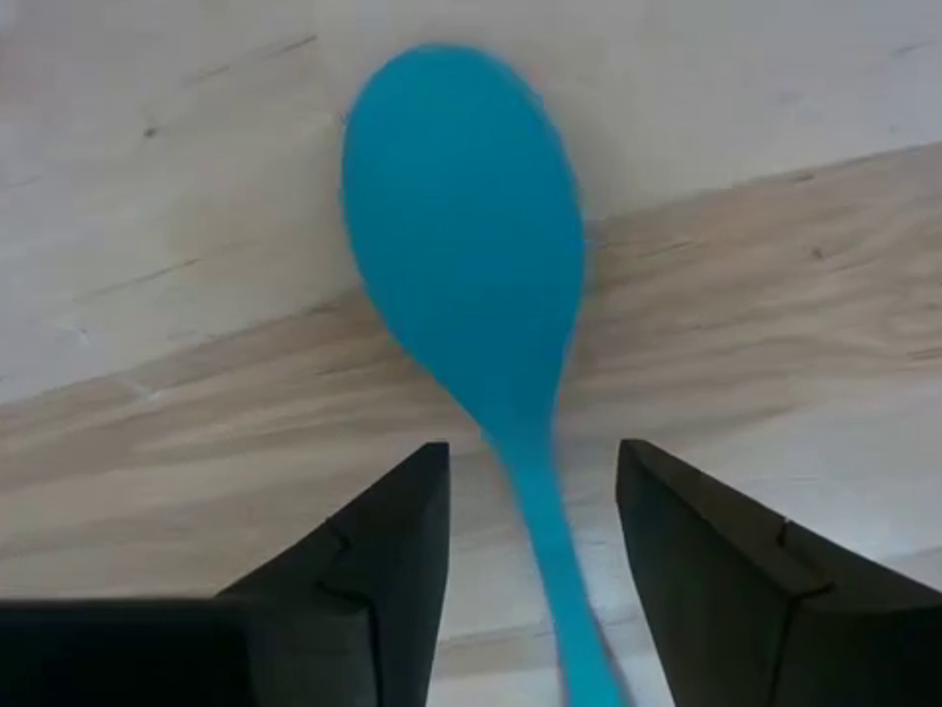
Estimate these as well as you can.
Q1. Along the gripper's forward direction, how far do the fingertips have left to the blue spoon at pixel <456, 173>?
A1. 10 millimetres

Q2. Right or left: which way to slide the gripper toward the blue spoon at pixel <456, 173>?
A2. left

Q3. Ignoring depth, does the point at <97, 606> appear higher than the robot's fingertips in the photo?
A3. no

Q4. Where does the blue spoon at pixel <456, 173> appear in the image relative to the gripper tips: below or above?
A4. above

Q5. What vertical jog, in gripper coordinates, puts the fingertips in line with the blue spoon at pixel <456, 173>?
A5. up 49 millimetres

